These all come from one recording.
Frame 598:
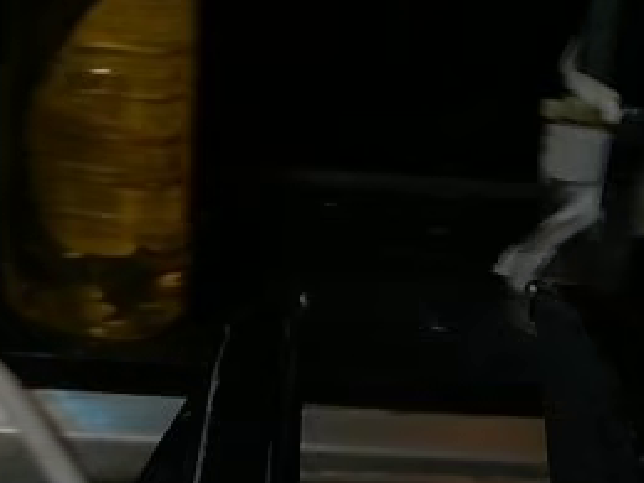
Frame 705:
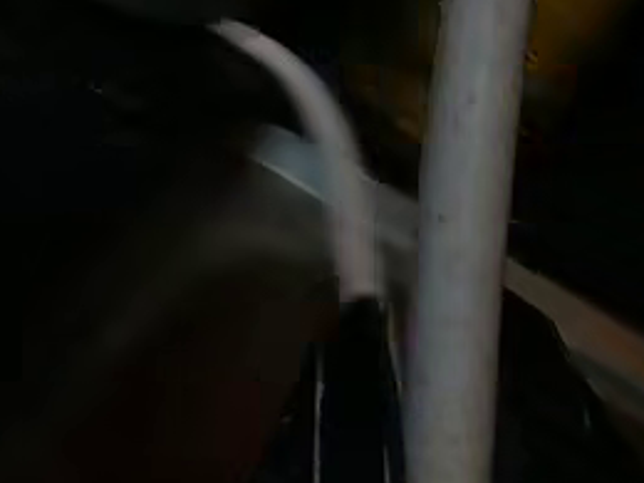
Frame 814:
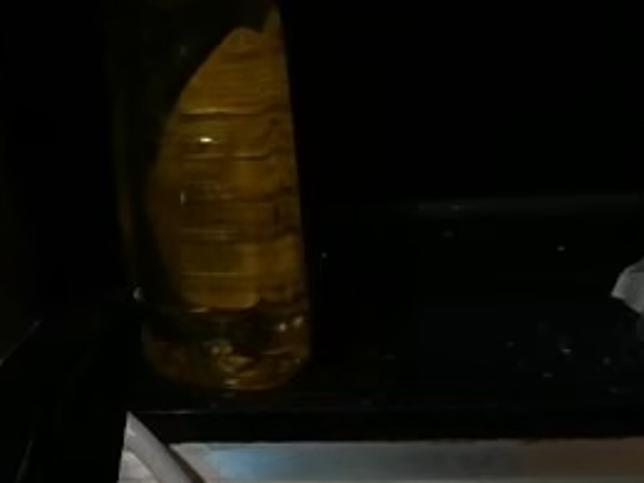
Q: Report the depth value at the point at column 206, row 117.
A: The range from the camera to the point at column 206, row 117 is 41.7 cm.
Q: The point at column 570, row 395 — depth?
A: Seen from the camera, the point at column 570, row 395 lies at a depth of 42.2 cm.
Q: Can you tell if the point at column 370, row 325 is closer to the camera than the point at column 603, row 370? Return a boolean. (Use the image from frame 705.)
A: true
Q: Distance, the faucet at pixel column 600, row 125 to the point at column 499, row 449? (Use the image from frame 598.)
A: The distance separating the faucet at pixel column 600, row 125 and the point at column 499, row 449 is roughly 13.8 cm.
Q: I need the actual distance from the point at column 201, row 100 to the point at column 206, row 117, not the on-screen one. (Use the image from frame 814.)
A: A straight line from the point at column 201, row 100 to the point at column 206, row 117 would be 0.8 cm long.
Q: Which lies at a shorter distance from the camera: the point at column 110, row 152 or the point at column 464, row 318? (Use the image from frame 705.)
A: Measured from the camera, the closer of the point at column 110, row 152 and the point at column 464, row 318 is the point at column 464, row 318.
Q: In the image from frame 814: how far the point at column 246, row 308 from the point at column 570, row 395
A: The segment joining the point at column 246, row 308 and the point at column 570, row 395 has a length of 14.4 cm.
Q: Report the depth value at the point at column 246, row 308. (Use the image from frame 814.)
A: From the look of it, the point at column 246, row 308 is 44.3 cm from the camera.
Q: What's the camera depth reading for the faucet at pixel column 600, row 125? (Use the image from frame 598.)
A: The distance between the lens and the faucet at pixel column 600, row 125 is 39.6 cm.
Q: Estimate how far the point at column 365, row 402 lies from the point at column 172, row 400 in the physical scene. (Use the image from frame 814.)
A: The straight-line distance between the point at column 172, row 400 and the point at column 365, row 402 is 8.6 cm.
